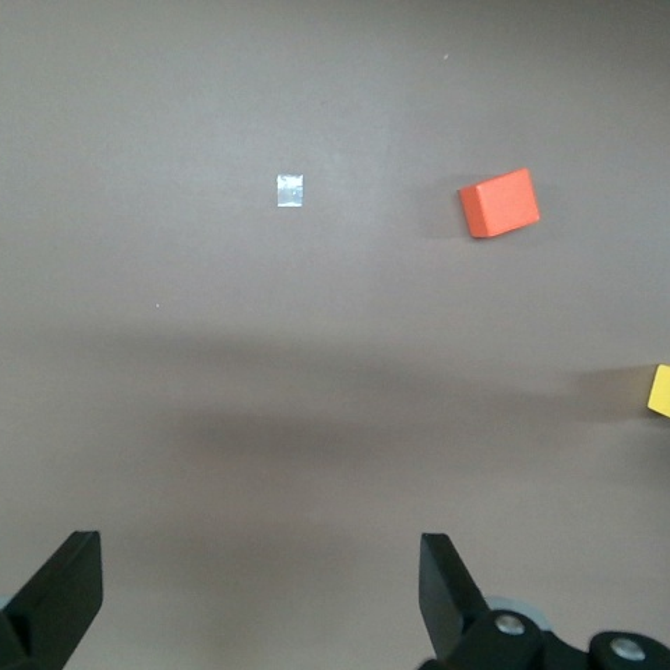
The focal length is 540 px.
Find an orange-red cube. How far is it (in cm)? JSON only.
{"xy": [501, 203], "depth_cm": 48.1}
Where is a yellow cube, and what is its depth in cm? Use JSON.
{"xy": [669, 384], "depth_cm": 54.9}
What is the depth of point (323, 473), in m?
0.58
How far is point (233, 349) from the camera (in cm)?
54.9
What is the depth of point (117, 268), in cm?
53.1
